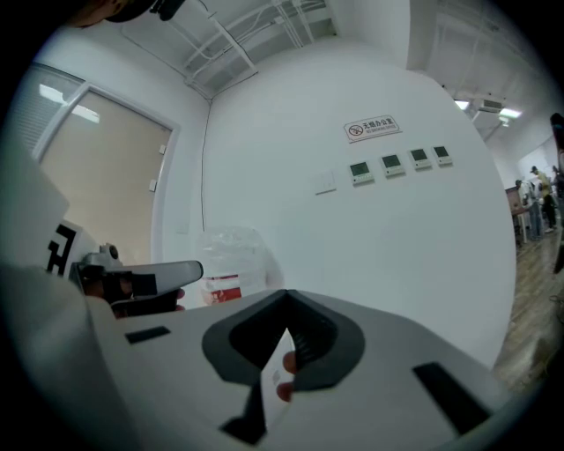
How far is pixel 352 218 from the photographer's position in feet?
1.525

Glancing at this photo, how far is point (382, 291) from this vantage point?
1.262 feet

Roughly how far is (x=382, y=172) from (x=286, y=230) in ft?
1.499

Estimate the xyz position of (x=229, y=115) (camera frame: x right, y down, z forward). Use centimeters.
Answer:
(-48.1, -95.0, 91.8)

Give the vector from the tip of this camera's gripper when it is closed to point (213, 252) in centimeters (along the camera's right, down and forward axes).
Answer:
(-21.9, 3.6, 28.2)

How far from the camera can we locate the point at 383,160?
42.5 cm

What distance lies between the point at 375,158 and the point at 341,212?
27.3cm

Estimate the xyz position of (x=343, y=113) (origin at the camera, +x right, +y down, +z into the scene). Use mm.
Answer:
(290, -553, 512)

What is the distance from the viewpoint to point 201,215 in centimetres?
85.8

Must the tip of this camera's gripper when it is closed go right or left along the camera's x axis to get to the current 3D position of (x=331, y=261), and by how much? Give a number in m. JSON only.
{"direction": "right", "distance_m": 0.187}

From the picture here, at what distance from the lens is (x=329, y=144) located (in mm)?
530

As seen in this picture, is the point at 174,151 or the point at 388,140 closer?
the point at 388,140

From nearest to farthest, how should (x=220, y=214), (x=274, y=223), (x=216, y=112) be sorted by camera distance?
(x=274, y=223)
(x=220, y=214)
(x=216, y=112)

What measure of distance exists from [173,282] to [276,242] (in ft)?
1.624

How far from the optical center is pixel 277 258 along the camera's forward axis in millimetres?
576

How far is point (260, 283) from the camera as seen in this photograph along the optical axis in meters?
0.473

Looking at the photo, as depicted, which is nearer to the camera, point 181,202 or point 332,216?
point 332,216

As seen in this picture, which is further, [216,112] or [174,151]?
[216,112]

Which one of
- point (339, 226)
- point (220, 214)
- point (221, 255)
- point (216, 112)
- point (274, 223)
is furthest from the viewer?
point (216, 112)

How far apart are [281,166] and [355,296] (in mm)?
647

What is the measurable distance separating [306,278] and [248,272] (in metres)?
0.236

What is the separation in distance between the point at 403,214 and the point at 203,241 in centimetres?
70.4

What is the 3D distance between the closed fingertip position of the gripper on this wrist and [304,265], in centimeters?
44.0

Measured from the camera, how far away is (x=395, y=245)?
0.389 m

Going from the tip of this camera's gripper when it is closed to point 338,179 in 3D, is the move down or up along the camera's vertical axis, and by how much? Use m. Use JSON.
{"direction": "up", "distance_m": 0.237}

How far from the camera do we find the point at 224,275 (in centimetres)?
38.5

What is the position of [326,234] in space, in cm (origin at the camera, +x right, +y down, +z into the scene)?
(16.2, 4.0, 50.0)
